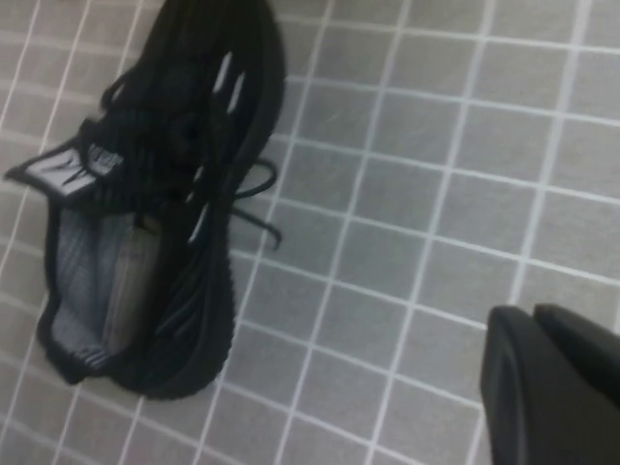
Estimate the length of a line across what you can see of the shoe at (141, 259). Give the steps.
Physical size: about 23.4 cm
Edges: (138, 393), (147, 38)
Apparent size = sqrt((147 - 138)^2 + (393 - 38)^2) = 355 px
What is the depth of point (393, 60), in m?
0.348
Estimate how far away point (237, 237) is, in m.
0.363
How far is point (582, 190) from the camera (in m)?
0.300
